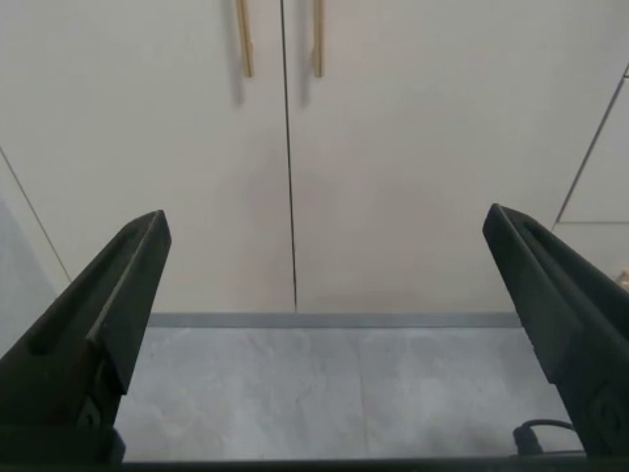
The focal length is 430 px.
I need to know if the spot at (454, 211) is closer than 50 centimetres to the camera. no
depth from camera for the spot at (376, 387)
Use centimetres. It's 78.4 centimetres away.
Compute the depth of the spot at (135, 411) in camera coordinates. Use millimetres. Looks like 743 millimetres.
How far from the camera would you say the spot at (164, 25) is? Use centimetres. It's roughly 46.5 centimetres from the lens.
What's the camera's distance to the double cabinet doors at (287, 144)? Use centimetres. I'd estimate 56.4 centimetres.
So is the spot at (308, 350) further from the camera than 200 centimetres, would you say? no
